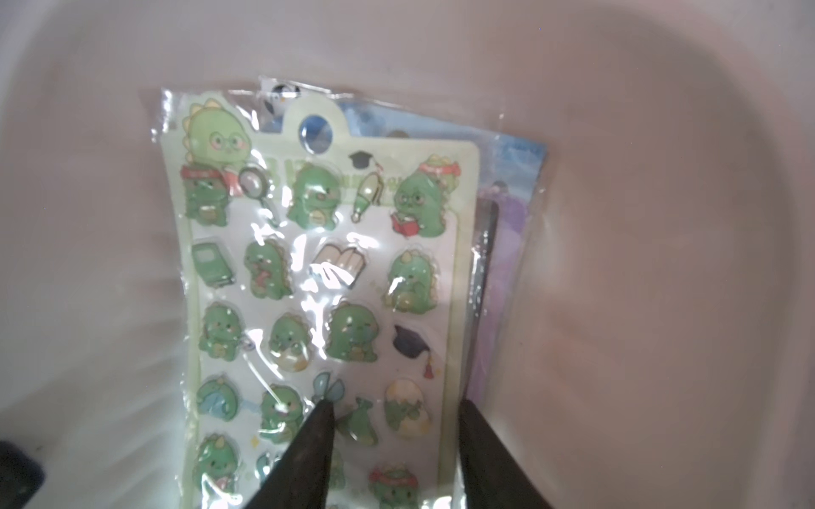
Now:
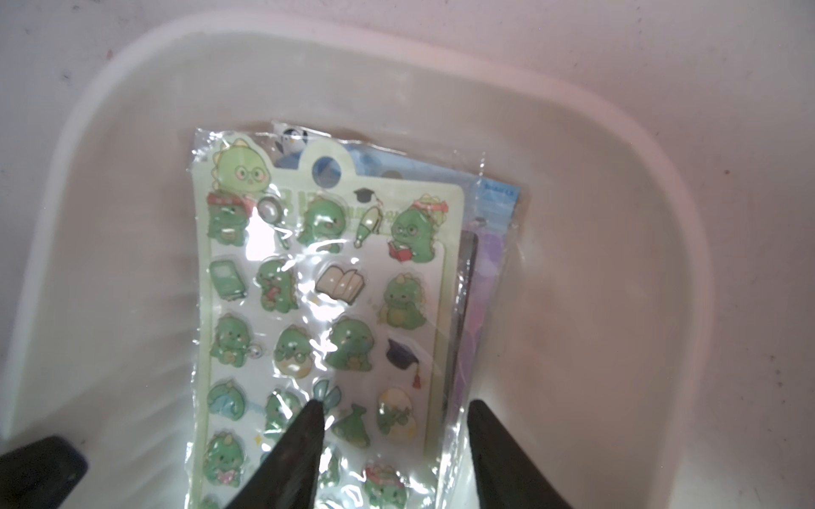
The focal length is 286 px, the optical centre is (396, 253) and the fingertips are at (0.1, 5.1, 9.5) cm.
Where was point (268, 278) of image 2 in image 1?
[256, 260]
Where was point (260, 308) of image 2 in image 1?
[250, 294]
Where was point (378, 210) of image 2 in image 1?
[378, 177]
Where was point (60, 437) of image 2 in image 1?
[9, 444]
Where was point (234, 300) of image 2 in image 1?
[221, 287]
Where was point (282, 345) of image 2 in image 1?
[276, 335]
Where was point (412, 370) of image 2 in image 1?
[423, 359]
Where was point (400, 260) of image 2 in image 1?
[405, 234]
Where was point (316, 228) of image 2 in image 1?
[306, 201]
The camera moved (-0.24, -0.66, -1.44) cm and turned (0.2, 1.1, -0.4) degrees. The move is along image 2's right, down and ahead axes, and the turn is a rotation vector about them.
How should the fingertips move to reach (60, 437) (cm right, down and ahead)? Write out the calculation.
Same point in image 1: (9, 444)
Lens distortion: small
Corrected for the turn = (9, 444) rotated by (-0.2, -1.1, 0.4) degrees = (-9, 448)
Shift in x = -9 − 60 = -69 px
Pixels from centre = -9 − 396 = -405 px
Depth = (focal length × move right − pixels from centre × move ahead) ÷ shift = (286 × (-0.24) − (-405) × (-1.44)) ÷ (-69) = (-68.64 − 583.2) ÷ (-69) = -651.84 ÷ (-69) = 9.4 cm
Right of the camera ≈ -11.1 cm
Down from the camera ≈ 5.7 cm
From the fingertips = (right, down, depth) − fingertips = (-11.1, 5.7, 9.4) − (0.1, 5.1, 9.5) = (-11.2, 0.6, -0.1) cm
Would the fingertips close on that exact spot? no
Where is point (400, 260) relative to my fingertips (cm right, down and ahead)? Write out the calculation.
Same point in image 1: (405, 234)
Lens distortion: small, but non-square pixels can throw off triangulation
Depth ≈ 10.9 cm
Right of the camera = (x − centre x) × depth ÷ focal length = (400 − 396) × 10.9 ÷ 286 = 0.2 cm
Down from the camera = (y − centre y) × depth ÷ focal length = (260 − 253) × 10.9 ÷ 286 = 0.3 cm
From the fingertips = (right, down, depth) − fingertips = (0.2, 0.3, 10.9) − (0.1, 5.1, 9.5) = (0.1, -4.8, 1.4) cm
Would the fingertips close on that exact spot? no
